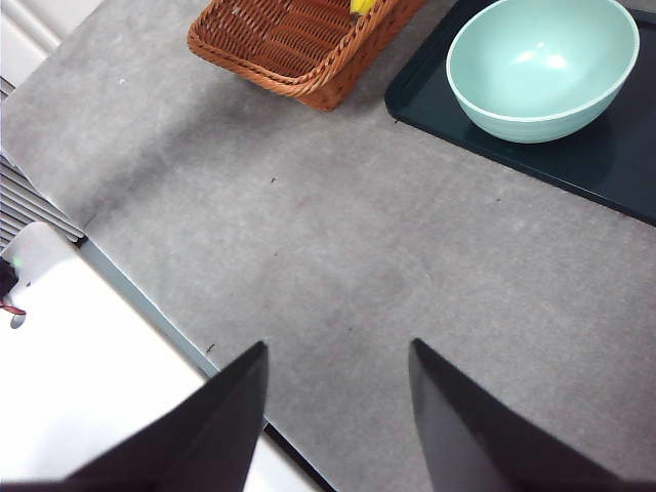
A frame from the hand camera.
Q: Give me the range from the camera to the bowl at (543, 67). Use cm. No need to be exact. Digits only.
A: 37
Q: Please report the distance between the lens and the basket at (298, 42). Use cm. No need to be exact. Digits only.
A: 48
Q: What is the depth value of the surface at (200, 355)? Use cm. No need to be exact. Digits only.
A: 37
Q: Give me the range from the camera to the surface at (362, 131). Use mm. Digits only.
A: 412
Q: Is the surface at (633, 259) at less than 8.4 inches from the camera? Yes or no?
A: no
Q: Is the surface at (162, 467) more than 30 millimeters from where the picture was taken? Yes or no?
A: yes
